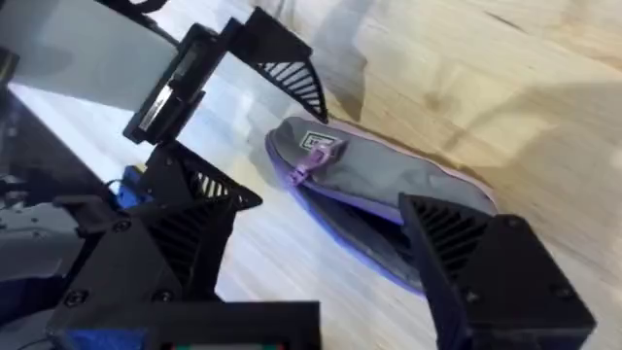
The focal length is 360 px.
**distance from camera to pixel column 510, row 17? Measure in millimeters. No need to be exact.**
291 mm.

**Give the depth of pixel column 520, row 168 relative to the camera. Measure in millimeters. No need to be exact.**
303 mm.

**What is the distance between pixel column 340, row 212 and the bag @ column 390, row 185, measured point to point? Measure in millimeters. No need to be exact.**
47 mm.

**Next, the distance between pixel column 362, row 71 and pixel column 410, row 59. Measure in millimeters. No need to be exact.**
49 mm.

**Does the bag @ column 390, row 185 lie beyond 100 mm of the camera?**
Yes.

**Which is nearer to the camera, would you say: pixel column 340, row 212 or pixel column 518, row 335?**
Pixel column 518, row 335.

